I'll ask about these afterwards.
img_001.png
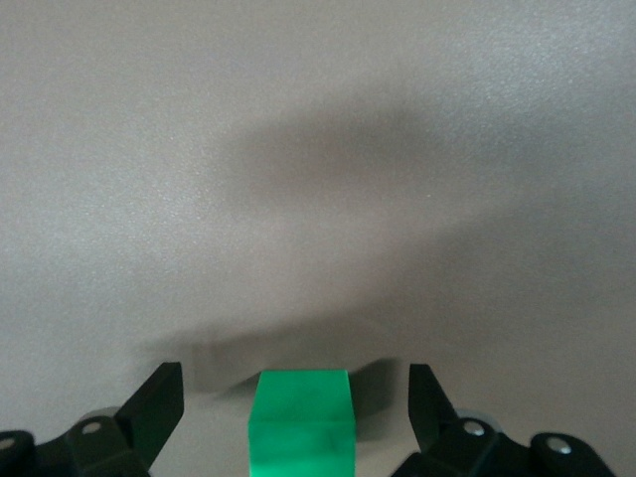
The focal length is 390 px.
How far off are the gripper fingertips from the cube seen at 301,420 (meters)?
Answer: 0.039
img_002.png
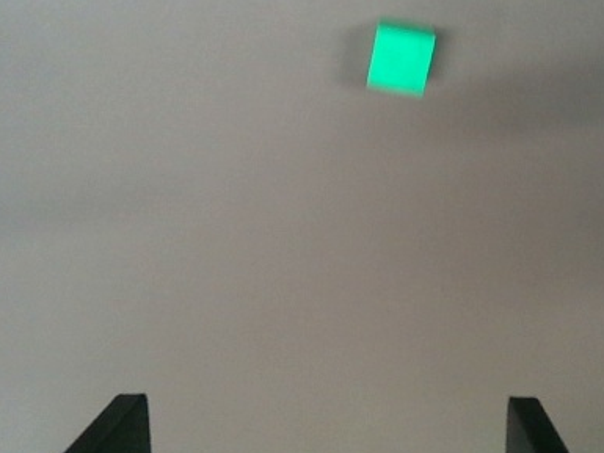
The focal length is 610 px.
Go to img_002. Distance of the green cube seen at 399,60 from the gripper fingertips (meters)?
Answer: 0.262
